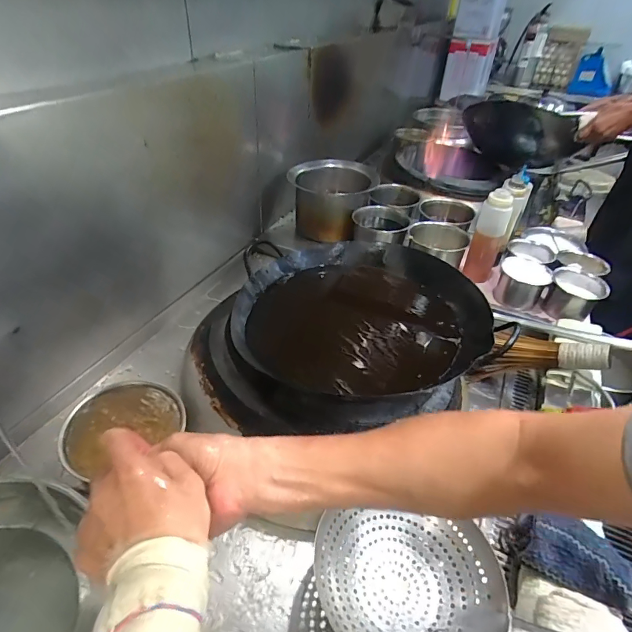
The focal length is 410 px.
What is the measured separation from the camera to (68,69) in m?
0.836

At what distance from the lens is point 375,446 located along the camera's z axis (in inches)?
13.80

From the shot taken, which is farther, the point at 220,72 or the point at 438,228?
the point at 438,228

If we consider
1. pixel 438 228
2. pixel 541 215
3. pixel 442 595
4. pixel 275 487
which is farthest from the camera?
pixel 541 215

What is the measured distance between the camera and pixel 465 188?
57.26 inches

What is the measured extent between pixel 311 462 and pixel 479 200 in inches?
52.51

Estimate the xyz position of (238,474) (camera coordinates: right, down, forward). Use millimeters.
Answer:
(-67, 137, 351)

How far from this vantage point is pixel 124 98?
2.941 ft

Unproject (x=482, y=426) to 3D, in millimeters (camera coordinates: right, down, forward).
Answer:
(141, 93, 344)

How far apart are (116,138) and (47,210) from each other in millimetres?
300

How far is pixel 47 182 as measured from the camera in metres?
0.728

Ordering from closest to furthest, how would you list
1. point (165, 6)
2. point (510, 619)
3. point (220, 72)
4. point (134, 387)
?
point (510, 619), point (134, 387), point (165, 6), point (220, 72)

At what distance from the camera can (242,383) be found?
0.625m

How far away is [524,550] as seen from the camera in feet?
1.791

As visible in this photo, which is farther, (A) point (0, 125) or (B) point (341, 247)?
(B) point (341, 247)

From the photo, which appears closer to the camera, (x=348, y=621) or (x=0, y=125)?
(x=348, y=621)

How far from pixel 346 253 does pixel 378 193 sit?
48.1 cm

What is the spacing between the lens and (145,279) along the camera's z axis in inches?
39.80

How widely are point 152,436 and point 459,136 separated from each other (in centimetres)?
199.3

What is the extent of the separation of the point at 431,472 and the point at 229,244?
0.976 m

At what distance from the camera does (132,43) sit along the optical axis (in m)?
0.829

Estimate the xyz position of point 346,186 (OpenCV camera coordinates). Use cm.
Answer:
(9.5, -40.4, 127.4)

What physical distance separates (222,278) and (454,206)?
2.356ft
